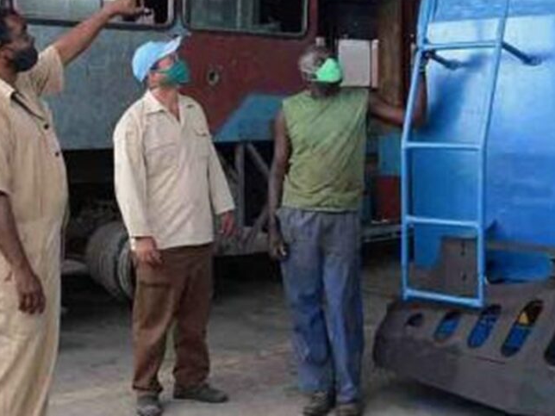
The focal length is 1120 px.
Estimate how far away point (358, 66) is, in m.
8.320
